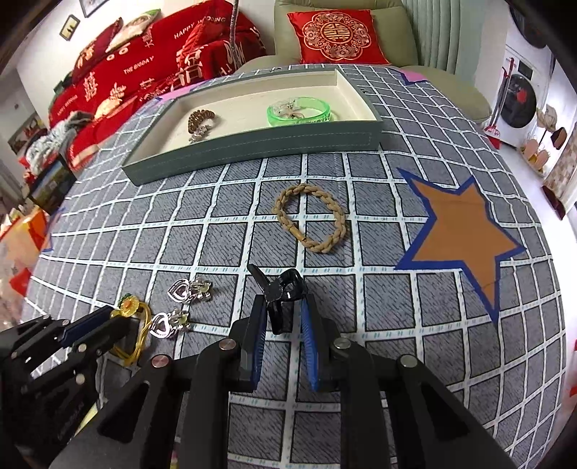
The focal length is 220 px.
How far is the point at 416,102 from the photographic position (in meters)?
0.256

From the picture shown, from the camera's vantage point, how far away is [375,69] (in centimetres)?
35.2

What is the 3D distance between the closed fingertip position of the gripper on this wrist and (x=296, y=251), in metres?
0.039

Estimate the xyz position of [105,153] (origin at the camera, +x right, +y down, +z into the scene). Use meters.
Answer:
(-0.361, -0.191, 0.316)

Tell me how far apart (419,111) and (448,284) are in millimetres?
272

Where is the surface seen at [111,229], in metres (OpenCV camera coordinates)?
(-0.189, -0.018, 0.192)

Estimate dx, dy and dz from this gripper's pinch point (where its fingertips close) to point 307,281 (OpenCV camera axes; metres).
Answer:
(0.014, -0.015, 0.007)

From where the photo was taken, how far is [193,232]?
0.557 feet

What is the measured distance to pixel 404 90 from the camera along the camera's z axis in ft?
0.931

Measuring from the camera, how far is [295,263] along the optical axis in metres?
0.144

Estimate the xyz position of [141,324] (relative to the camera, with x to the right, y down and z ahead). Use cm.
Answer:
(-10.6, 5.9, 13.5)

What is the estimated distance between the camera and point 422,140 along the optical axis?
197 millimetres

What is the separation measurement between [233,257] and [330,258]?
6.6 centimetres

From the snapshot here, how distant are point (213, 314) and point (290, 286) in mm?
54

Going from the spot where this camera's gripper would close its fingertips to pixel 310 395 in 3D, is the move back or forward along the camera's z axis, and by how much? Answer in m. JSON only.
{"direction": "back", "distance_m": 0.027}

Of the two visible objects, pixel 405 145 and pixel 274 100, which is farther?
pixel 274 100

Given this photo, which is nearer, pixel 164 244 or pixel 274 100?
pixel 164 244

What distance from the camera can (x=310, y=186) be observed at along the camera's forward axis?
168 mm

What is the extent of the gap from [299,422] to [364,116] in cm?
28.1

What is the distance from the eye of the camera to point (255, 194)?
17.8 cm

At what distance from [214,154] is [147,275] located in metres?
0.127

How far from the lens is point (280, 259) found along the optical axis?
0.482 ft

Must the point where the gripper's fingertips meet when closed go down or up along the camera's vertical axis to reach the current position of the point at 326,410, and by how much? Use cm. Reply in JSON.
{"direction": "down", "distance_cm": 5.4}

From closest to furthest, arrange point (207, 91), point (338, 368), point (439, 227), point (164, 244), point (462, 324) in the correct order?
point (338, 368)
point (462, 324)
point (439, 227)
point (164, 244)
point (207, 91)

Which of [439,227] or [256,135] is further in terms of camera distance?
[256,135]

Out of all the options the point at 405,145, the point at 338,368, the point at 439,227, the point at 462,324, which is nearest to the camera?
the point at 338,368

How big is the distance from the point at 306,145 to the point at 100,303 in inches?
9.60
